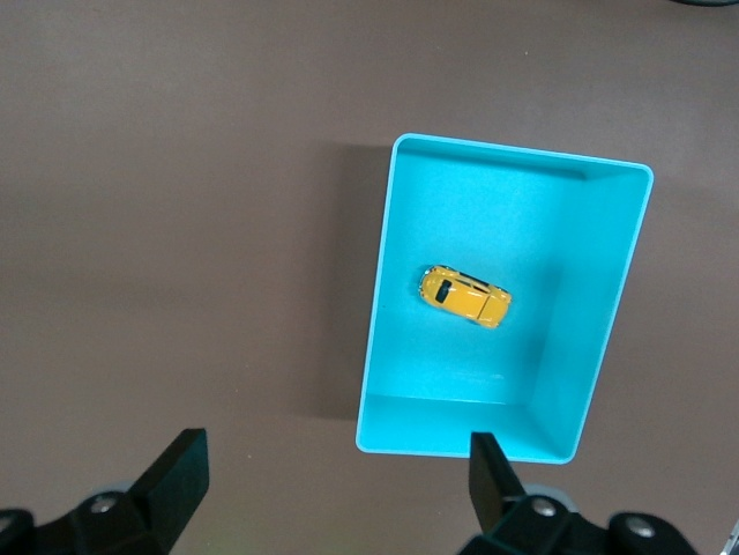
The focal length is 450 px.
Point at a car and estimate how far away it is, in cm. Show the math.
Pixel: (450, 289)
Endpoints: (422, 278), (506, 313)
Size in the image = sqrt((506 - 422)**2 + (313 - 278)**2) = 91 px
Real size ~ 10.5 cm
Distance from the camera = focal length * real size / size in the image = 450 * 10.5 / 91 = 51.9 cm
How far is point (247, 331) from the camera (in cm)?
52.6
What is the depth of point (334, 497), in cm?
59.4
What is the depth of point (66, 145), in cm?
46.2
